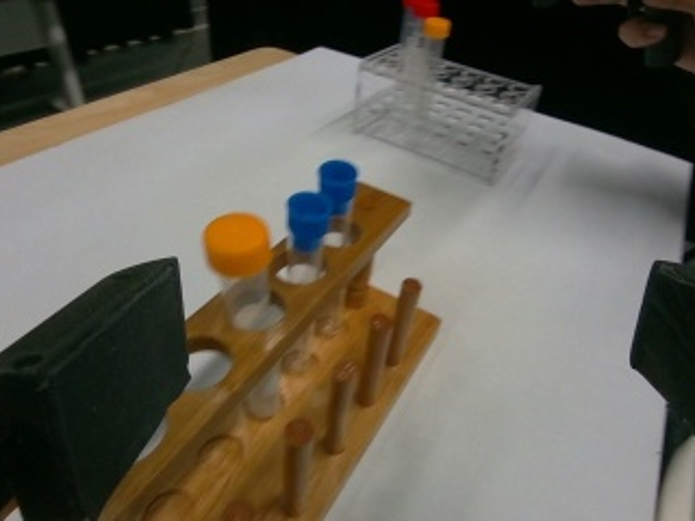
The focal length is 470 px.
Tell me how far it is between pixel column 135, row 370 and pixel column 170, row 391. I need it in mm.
13 millimeters

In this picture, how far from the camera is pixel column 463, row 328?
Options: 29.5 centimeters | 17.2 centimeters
29.5 centimeters

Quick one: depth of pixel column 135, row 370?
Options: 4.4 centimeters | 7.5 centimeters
7.5 centimeters

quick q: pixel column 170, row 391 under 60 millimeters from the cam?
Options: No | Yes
No

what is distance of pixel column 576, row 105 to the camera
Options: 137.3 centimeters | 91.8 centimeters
91.8 centimeters

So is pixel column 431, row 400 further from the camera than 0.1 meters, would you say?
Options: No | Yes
Yes

